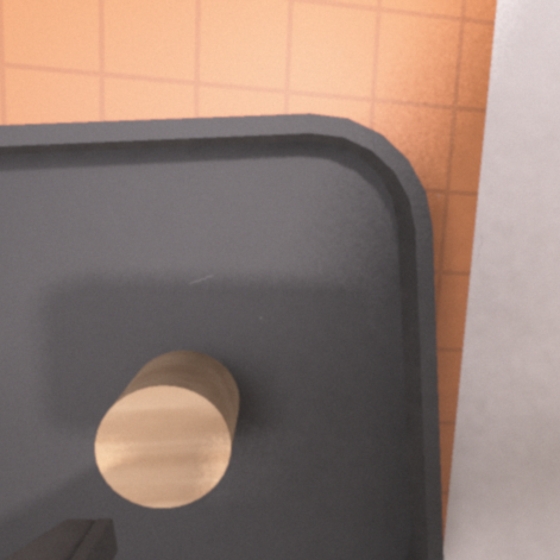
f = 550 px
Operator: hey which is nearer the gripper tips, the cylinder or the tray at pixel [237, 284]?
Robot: the cylinder
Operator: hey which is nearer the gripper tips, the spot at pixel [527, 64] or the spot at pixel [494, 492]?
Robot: the spot at pixel [494, 492]
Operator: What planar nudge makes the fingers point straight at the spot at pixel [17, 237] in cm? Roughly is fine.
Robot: left 10 cm, up 3 cm
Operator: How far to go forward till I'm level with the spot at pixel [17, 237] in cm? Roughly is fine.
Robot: 8 cm
